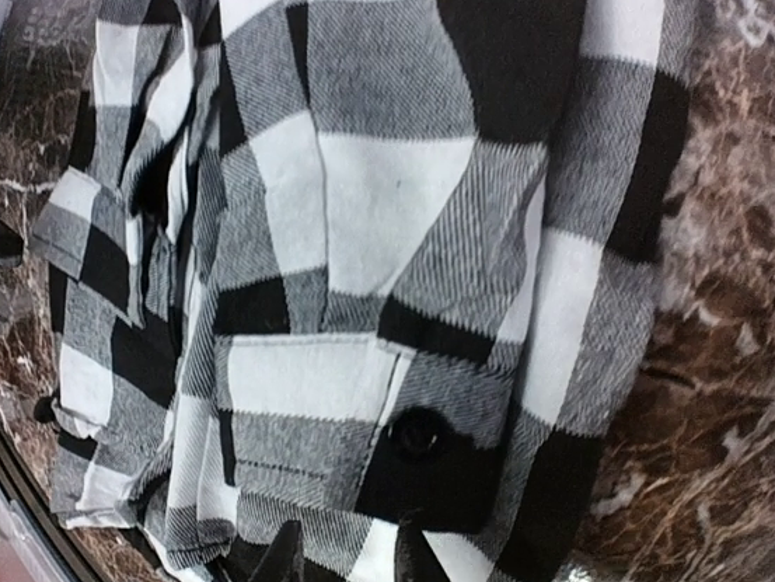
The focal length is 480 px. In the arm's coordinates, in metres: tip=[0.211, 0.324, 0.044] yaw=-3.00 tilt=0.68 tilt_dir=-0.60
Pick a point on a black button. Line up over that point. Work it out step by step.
Black button: pixel (418, 431)
Going straight down, the gripper lands at: (374, 519)
Offset right in the image ~ 0.010 m
Offset up in the image ~ 0.024 m
Image right, in the arm's axes = (cos(yaw), sin(yaw)) = (cos(-3.00), sin(-3.00)) = (-0.990, -0.141)
Image up, in the arm's axes = (-sin(yaw), cos(yaw)) = (0.141, -0.990)
Move = offset right * image right + offset up * image up = 0.010 * (-0.990, -0.141) + 0.024 * (0.141, -0.990) = (-0.007, -0.025) m
Goal = tip + move = (0.211, 0.324) + (-0.007, -0.025) = (0.204, 0.299) m
Length of the move = sqrt((-0.007)**2 + (-0.025)**2) = 0.026 m
Lined up already (within 0.02 m)? 0.026 >= 0.02, so no
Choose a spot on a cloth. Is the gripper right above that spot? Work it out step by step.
Cloth: pixel (346, 232)
Going straight down, the gripper lands at: (374, 519)
Offset right in the image ~ -0.008 m
Offset up in the image ~ 0.066 m
Image right, in the arm's axes = (cos(yaw), sin(yaw)) = (cos(-3.00), sin(-3.00)) = (-0.990, -0.141)
Image up, in the arm's axes = (-sin(yaw), cos(yaw)) = (0.141, -0.990)
Move = offset right * image right + offset up * image up = -0.008 * (-0.990, -0.141) + 0.066 * (0.141, -0.990) = (0.017, -0.064) m
Goal = tip + move = (0.211, 0.324) + (0.017, -0.064) = (0.228, 0.260) m
Length of the move = sqrt(0.017**2 + (-0.064)**2) = 0.066 m
Lined up (within 0.02 m)? 0.066 >= 0.02, so no
